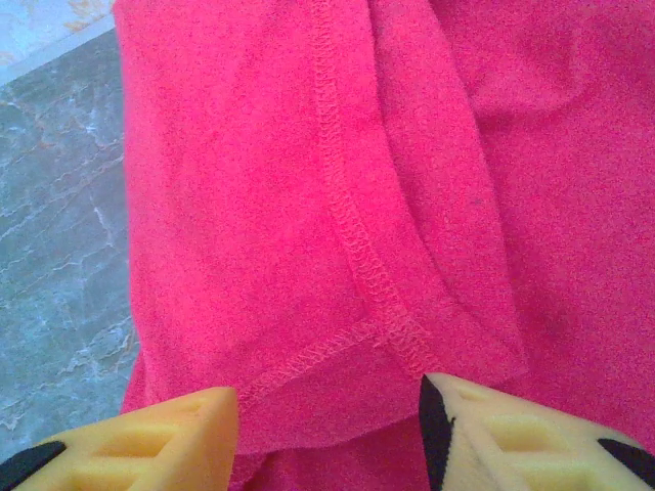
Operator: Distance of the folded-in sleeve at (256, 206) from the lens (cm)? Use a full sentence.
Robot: From the viewpoint of this photo, the folded-in sleeve at (256, 206) is 13.8 cm away.
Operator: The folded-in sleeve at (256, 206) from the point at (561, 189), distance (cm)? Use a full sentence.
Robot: Going straight from the folded-in sleeve at (256, 206) to the point at (561, 189) covers 9.7 cm.
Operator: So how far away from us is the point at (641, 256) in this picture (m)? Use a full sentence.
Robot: The z-distance from the camera to the point at (641, 256) is 0.112 m.
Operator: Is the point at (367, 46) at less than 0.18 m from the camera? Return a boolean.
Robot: true
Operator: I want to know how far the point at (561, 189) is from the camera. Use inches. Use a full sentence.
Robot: The point at (561, 189) appears at a camera distance of 4.8 in.
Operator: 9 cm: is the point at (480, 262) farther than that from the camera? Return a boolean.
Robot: true
